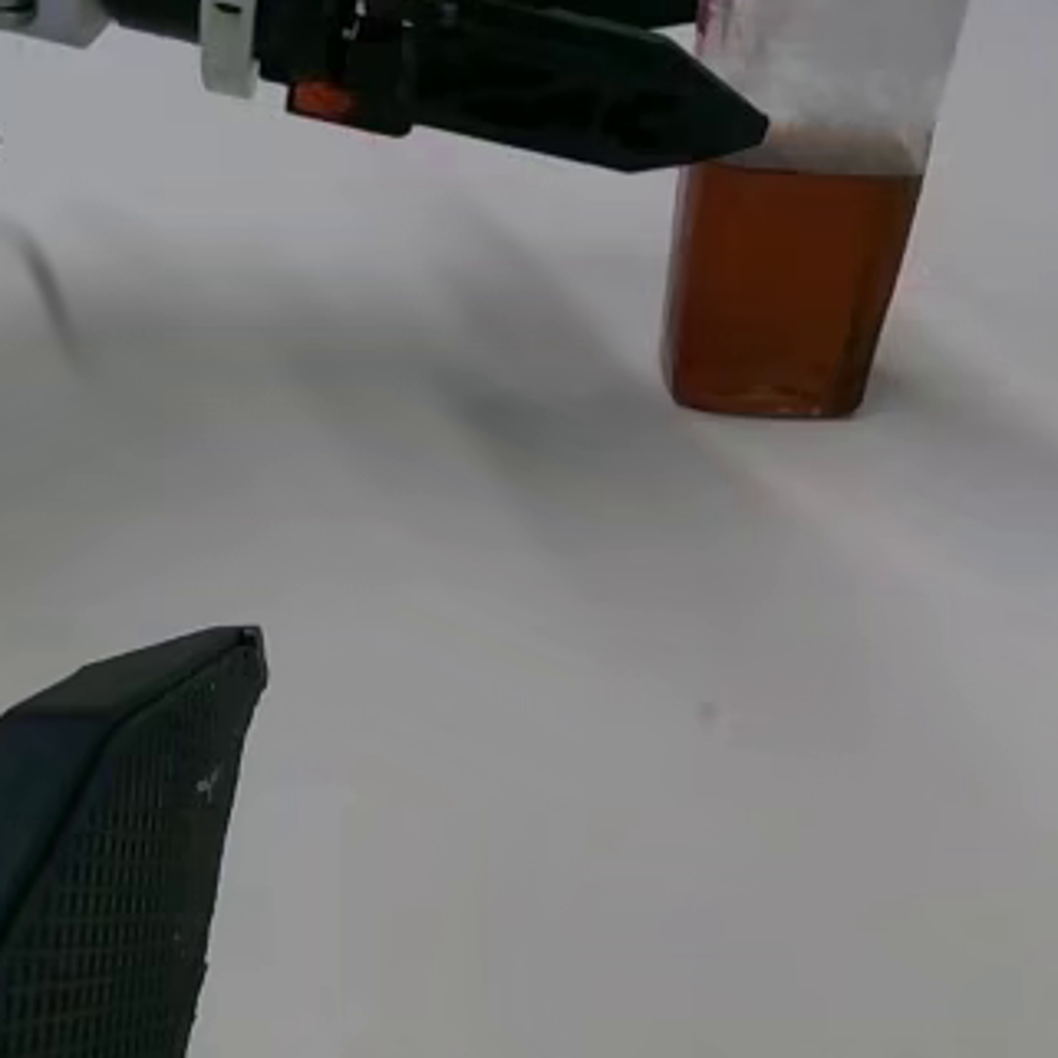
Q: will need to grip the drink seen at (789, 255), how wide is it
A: Around 2.2 inches
